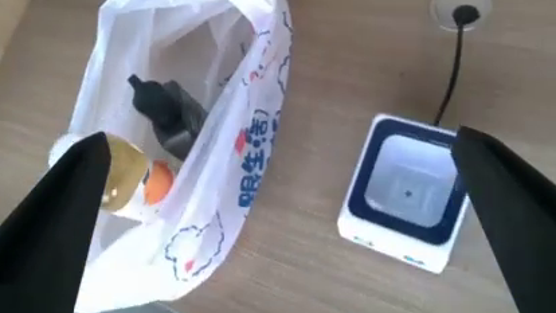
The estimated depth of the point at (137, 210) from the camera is 37 cm.
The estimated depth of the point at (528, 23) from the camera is 46 cm.
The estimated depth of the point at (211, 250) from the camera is 39 cm.
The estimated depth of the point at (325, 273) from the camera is 42 cm.
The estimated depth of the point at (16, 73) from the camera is 63 cm.
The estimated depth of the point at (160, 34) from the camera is 47 cm.
